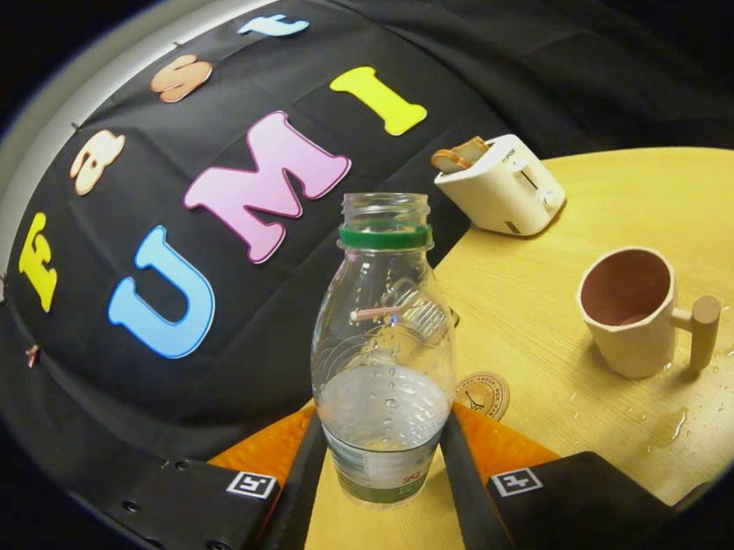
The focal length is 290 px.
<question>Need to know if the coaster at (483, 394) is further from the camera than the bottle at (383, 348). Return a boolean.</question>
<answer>true</answer>
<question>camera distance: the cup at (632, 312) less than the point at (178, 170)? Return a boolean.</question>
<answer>true</answer>
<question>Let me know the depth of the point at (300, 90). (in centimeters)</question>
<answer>About 64.7 centimeters.</answer>
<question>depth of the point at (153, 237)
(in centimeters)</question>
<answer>Roughly 59.1 centimeters.</answer>
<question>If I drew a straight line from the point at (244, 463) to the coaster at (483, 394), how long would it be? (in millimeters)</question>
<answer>About 287 millimeters, straight-line.</answer>
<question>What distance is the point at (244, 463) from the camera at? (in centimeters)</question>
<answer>It's 7.6 centimeters away.</answer>
